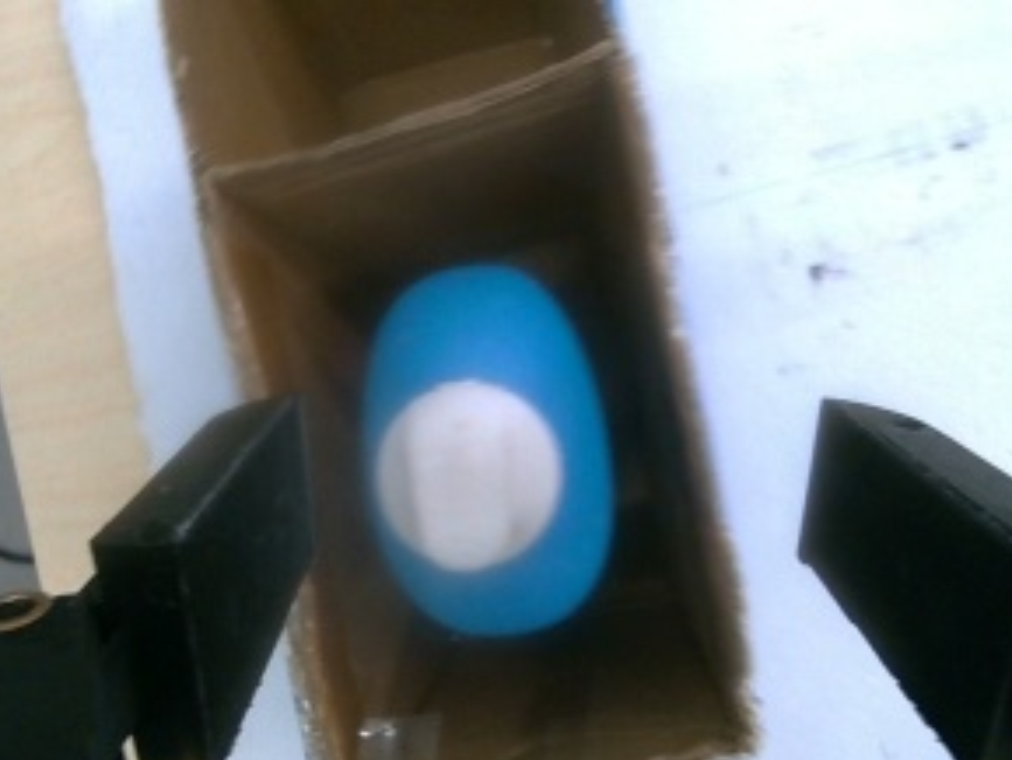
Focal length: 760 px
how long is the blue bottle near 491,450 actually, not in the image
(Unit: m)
0.080 meters

